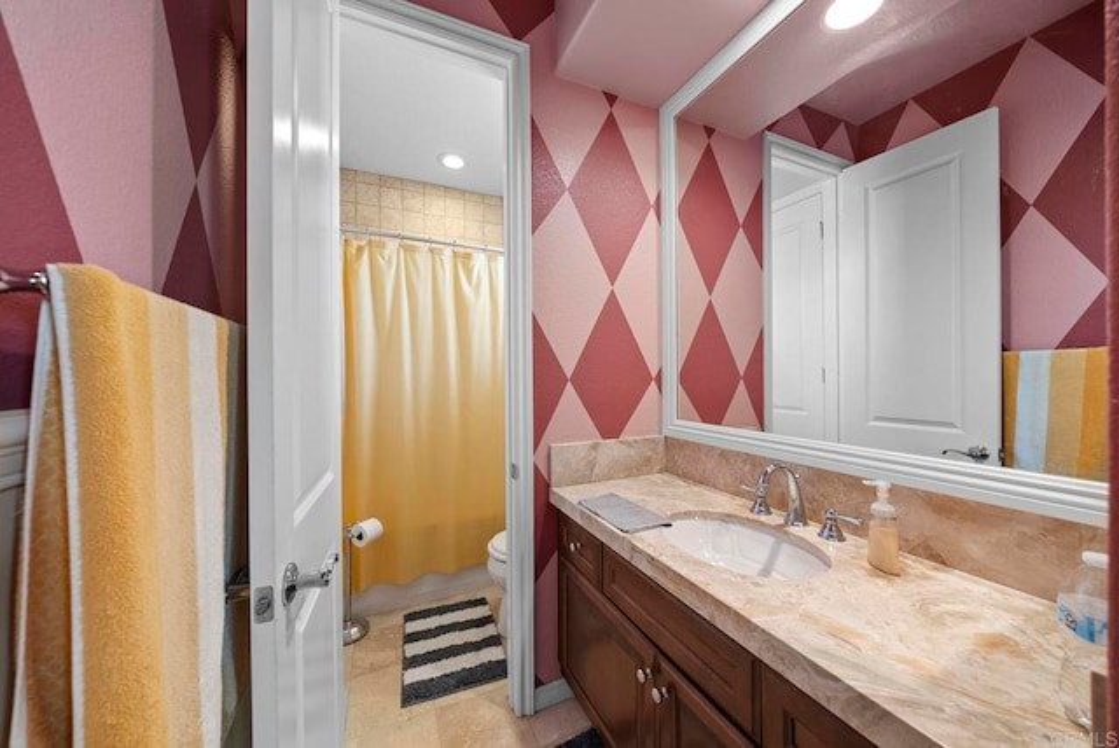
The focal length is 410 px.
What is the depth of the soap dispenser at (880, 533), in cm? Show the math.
Opposite edges: (880, 479), (885, 573)
Actual span ≈ 19.3 cm
Span in the image = √((885 - 880)² + (573 - 479)²) = 94 px
Distance = focal length × actual span / span in the image = 410 × 19.3 / 94 = 84.2 cm
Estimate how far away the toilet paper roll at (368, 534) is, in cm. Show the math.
Opposite edges: (349, 540), (382, 523)
Actual span ≈ 16.8 cm
Span in the image = √((382 - 349)² + (540 - 523)²) = 37 px
Distance = focal length × actual span / span in the image = 410 × 16.8 / 37 = 186.2 cm
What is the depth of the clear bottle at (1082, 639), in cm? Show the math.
Opposite edges: (1085, 550), (1085, 729)
Actual span ≈ 22.6 cm
Span in the image = 729 - 550 = 179 px
Distance = focal length × actual span / span in the image = 410 × 22.6 / 179 = 51.8 cm
